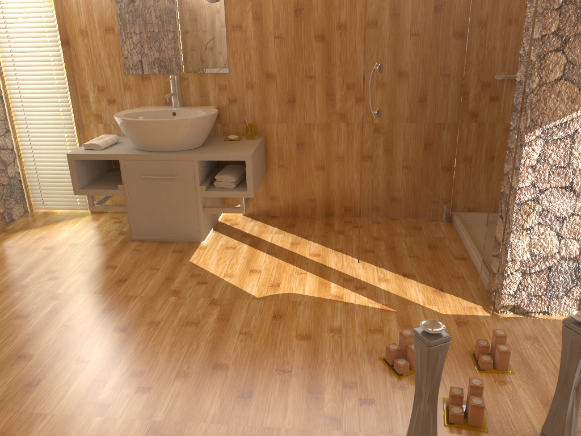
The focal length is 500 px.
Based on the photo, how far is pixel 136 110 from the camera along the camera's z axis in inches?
128

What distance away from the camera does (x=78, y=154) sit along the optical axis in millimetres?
3038

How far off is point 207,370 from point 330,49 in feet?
6.88

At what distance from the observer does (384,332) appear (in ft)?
7.25

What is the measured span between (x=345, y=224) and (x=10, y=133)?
241 cm

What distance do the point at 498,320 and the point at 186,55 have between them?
241 centimetres

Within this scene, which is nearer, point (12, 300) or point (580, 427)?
point (580, 427)

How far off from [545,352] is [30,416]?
1987 millimetres

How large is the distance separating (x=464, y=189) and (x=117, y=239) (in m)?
2.31

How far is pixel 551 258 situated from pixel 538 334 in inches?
13.0

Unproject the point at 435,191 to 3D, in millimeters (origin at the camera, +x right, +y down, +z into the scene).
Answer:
(922, -168, 3200)

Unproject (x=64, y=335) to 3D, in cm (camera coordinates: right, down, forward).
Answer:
(-101, 52, 225)

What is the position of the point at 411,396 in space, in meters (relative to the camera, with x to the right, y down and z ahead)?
(0.44, 0.65, 1.83)

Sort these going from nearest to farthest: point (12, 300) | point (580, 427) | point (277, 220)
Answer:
point (580, 427)
point (12, 300)
point (277, 220)

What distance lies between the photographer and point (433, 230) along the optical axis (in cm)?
327

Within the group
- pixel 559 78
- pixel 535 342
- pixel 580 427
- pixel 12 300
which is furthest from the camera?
pixel 12 300

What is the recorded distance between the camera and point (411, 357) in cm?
196

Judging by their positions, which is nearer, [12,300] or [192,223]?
[12,300]

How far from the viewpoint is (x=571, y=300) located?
2236mm

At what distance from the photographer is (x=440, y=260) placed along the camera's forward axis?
2.86 m

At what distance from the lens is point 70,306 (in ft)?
8.14

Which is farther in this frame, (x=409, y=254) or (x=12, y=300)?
(x=409, y=254)

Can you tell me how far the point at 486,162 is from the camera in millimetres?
3299
